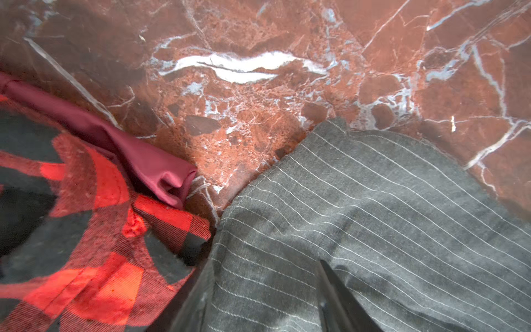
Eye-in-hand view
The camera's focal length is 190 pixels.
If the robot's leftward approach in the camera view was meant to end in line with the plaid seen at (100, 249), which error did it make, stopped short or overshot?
stopped short

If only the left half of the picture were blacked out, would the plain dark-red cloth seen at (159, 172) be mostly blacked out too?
yes

